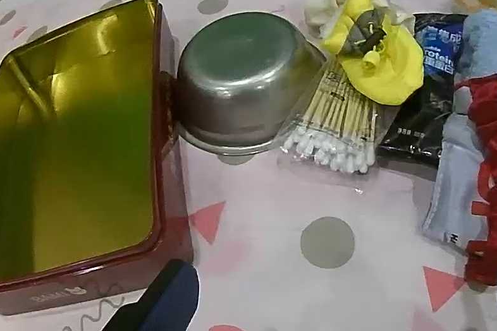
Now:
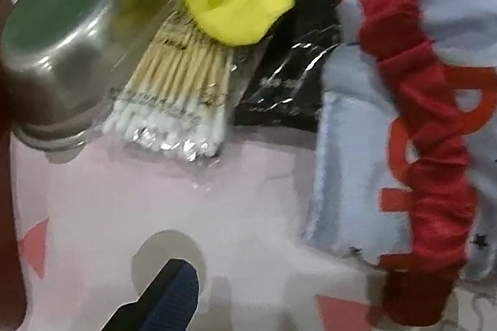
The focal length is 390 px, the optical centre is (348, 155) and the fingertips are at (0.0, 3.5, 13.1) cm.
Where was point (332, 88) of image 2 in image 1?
[447, 139]
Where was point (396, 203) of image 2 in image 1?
[480, 210]
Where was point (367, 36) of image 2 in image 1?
[472, 111]
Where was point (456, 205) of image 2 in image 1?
out of view
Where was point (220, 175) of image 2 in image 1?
[365, 186]
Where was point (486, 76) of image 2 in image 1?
out of view
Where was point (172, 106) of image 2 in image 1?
[341, 136]
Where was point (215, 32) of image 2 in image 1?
[369, 93]
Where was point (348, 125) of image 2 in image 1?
[455, 162]
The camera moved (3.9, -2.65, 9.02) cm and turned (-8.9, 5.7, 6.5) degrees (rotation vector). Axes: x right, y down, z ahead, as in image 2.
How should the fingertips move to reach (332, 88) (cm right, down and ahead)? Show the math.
In image 1: (447, 139)
Lens distortion: small
Corrected for the turn = (447, 139) rotated by (8.9, -5.7, -6.5) degrees = (402, 69)
Disparity in x = 402 - 332 = 70 px
Pixels from centre = 402 - 348 = 54 px
Depth = (focal length * move right - pixels from centre * move ahead) / disparity = (390 * 3.9 - 54 * 9.02) / 70 = (1521 - 487.08) / 70 = 1033.92 / 70 = 14.8 cm
Right of the camera = (x - centre x) * depth / focal length = (332 - 348) * 14.8 / 390 = -0.6 cm
Down from the camera = (y - centre y) * depth / focal length = (88 - 155) * 14.8 / 390 = -2.5 cm
From the fingertips = (right, down, depth) - fingertips = (-0.6, -2.5, 14.8) - (0.0, 3.5, 13.1) = (-0.6, -6.0, 1.7) cm
Would closing now pinch that exact spot? no
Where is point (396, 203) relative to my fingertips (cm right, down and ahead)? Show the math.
In image 1: (480, 210)
Lens distortion: small
Corrected for the turn = (480, 210) rotated by (8.9, -5.7, -6.5) degrees = (439, 136)
Disparity in y = 136 - 203 = -67 px
Pixels from centre = 136 - 155 = -19 px
Depth = (focal length * move down - pixels from centre * move ahead) / disparity = (390 * (-2.65) - (-19) * 9.02) / (-67) = (-1033.5 - (-171.38)) / (-67) = -862.12 / (-67) = 12.9 cm
Right of the camera = (x - centre x) * depth / focal length = (396 - 348) * 12.9 / 390 = 1.6 cm
Down from the camera = (y - centre y) * depth / focal length = (203 - 155) * 12.9 / 390 = 1.6 cm
From the fingertips = (right, down, depth) - fingertips = (1.6, 1.6, 12.9) - (0.0, 3.5, 13.1) = (1.6, -1.9, -0.2) cm
Would closing now pinch that exact spot? no
